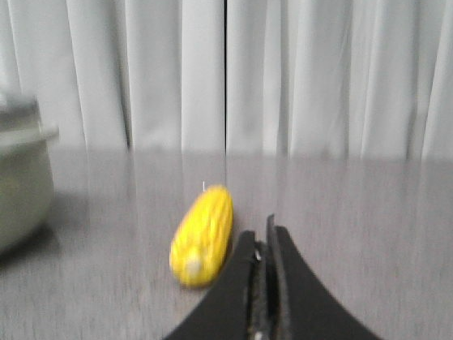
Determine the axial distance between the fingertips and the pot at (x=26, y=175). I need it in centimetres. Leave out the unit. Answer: 26.4
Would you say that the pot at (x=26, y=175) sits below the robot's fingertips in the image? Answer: no
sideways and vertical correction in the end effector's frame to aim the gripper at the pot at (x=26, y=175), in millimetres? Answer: 233 left / 92 down
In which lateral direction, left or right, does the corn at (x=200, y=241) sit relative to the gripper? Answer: left
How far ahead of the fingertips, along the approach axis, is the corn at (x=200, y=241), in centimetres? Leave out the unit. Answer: 20.1
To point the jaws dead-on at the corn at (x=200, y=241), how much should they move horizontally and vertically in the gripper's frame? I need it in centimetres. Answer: 5.4 left / 12.6 down
